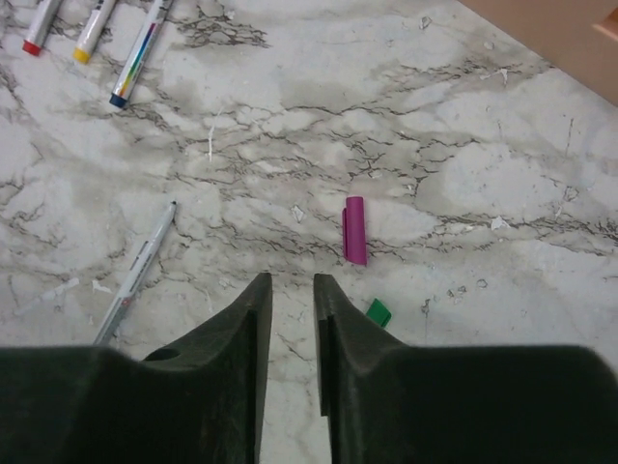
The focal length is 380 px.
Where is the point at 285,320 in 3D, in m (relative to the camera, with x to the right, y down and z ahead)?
(-0.017, 0.057, 0.249)

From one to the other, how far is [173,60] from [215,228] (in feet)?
0.409

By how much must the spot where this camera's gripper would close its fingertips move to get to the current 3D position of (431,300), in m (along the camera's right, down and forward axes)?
(0.080, 0.022, 0.083)

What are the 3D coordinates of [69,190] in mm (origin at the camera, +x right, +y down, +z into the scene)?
(-182, -32, 283)

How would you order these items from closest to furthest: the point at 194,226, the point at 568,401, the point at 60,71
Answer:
the point at 568,401 < the point at 194,226 < the point at 60,71

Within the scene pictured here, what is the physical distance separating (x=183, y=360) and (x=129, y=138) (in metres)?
0.246

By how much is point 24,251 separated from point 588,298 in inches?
15.24

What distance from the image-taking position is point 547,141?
22.2 centimetres

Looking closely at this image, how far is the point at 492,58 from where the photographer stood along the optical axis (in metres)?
0.229

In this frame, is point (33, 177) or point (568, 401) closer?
point (568, 401)

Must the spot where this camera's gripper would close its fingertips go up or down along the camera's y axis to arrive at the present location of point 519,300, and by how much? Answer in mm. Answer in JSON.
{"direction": "down", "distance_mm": 21}

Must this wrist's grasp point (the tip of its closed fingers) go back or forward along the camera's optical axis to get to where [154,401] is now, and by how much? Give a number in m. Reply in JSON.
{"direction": "back", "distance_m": 0.098}

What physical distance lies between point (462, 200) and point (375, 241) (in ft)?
0.189

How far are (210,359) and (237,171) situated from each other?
0.199 metres

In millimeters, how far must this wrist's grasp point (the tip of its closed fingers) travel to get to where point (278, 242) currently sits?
104

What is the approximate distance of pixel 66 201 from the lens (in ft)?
0.929

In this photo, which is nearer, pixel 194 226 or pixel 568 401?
pixel 568 401

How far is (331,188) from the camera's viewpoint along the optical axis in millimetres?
245

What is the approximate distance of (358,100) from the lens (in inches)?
9.58

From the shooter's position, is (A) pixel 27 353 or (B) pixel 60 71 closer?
(A) pixel 27 353

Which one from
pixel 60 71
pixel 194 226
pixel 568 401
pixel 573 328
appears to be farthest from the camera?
pixel 60 71

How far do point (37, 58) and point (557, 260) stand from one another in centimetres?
39.3

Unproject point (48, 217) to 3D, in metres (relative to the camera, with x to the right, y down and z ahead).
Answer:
(-0.199, -0.013, 0.286)

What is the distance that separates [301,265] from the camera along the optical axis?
0.248 m

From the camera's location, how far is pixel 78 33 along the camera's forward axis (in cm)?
28.5

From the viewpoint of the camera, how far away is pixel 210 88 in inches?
10.35

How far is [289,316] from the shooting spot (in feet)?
0.815
